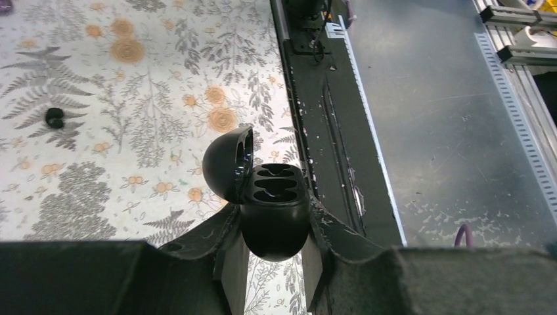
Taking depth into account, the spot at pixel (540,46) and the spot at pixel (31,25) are 98.8 centimeters apart.
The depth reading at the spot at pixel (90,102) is 37.6 centimeters.
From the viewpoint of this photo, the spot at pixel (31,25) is 38.8 centimeters away.
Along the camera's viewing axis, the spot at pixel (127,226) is 34.2 centimeters out.
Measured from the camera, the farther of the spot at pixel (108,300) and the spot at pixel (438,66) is the spot at pixel (438,66).
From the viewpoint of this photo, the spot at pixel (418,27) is 59.3 centimeters away.
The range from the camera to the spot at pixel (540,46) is 65.1 centimeters.
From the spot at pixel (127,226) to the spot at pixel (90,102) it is 17.6 centimeters.
